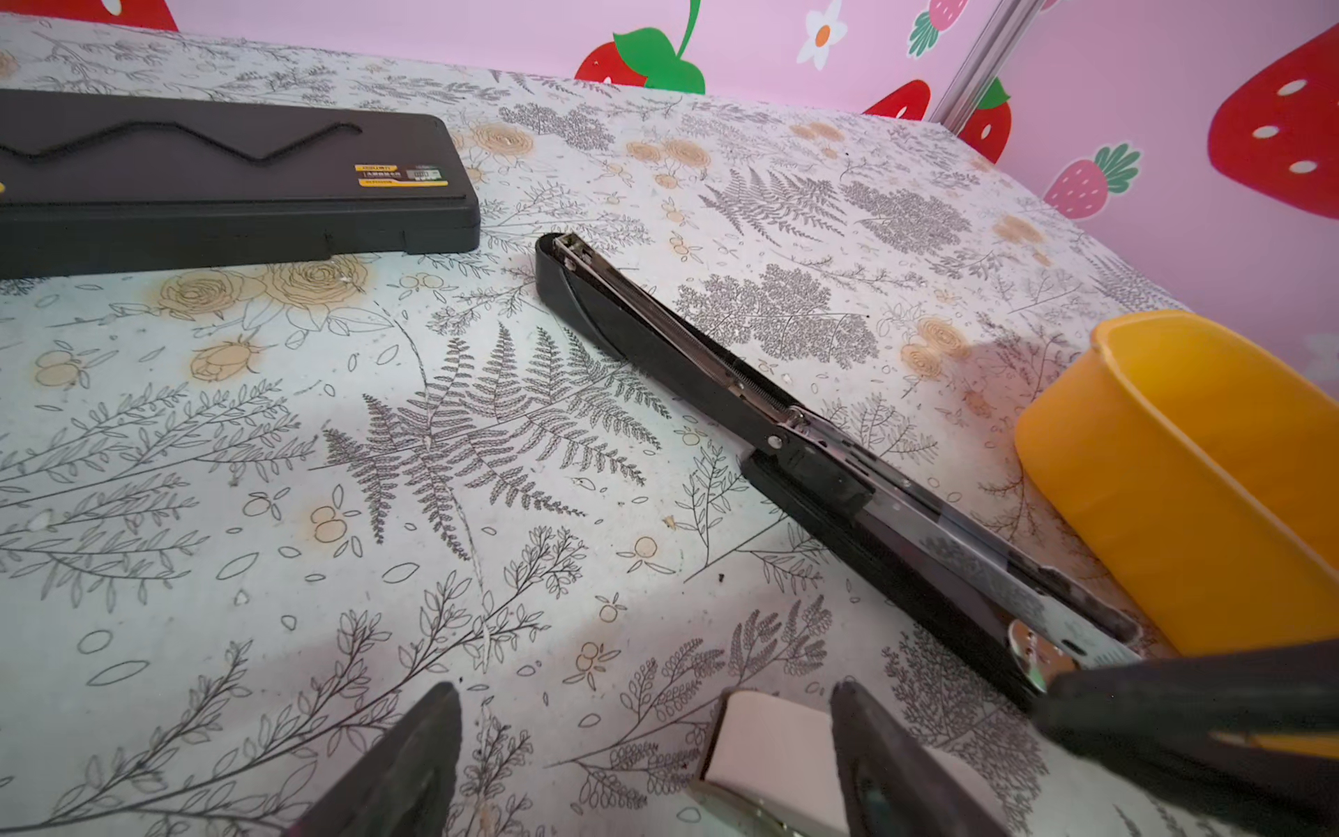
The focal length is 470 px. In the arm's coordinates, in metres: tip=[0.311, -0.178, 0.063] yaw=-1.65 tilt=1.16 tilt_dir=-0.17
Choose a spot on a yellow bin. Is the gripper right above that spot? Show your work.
Yellow bin: pixel (1178, 443)
Where the gripper would land: (606, 753)
Gap right in the picture ≈ 0.218 m
Gap up in the picture ≈ 0.096 m
Picture right, in the arm's axes = (cos(yaw), sin(yaw)) = (cos(-1.65), sin(-1.65)) = (-0.079, -0.997)
Picture up, in the arm's axes = (-sin(yaw), cos(yaw)) = (0.997, -0.079)
Move = gap right · picture right + gap up · picture up = 0.218 · (-0.079, -0.997) + 0.096 · (0.997, -0.079) = (0.078, -0.225) m
Target = tip + move = (0.311, -0.178) + (0.078, -0.225) = (0.389, -0.403) m
Distance to move = √(0.078² + (-0.225)²) = 0.238 m
Lined up (within 0.02 m)? 0.238 ≥ 0.02, so no
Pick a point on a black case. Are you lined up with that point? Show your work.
Black case: pixel (141, 184)
Where the gripper would land: (606, 753)
Gap right in the picture ≈ -0.199 m
Gap up in the picture ≈ 0.173 m
Picture right, in the arm's axes = (cos(yaw), sin(yaw)) = (cos(-1.65), sin(-1.65)) = (-0.079, -0.997)
Picture up, in the arm's axes = (-sin(yaw), cos(yaw)) = (0.997, -0.079)
Move = gap right · picture right + gap up · picture up = -0.199 · (-0.079, -0.997) + 0.173 · (0.997, -0.079) = (0.188, 0.185) m
Target = tip + move = (0.311, -0.178) + (0.188, 0.185) = (0.499, 0.007) m
Distance to move = √(0.188² + 0.185²) = 0.264 m
Lined up (within 0.02 m)? 0.264 ≥ 0.02, so no
